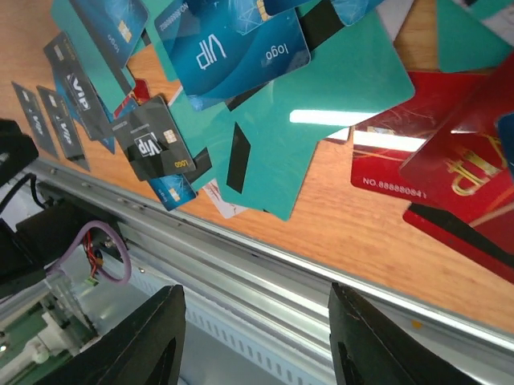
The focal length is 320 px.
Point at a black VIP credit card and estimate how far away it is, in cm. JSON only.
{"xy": [147, 134], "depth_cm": 23.3}
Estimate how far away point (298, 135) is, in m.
0.15
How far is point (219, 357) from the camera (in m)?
0.37
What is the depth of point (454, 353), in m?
0.17
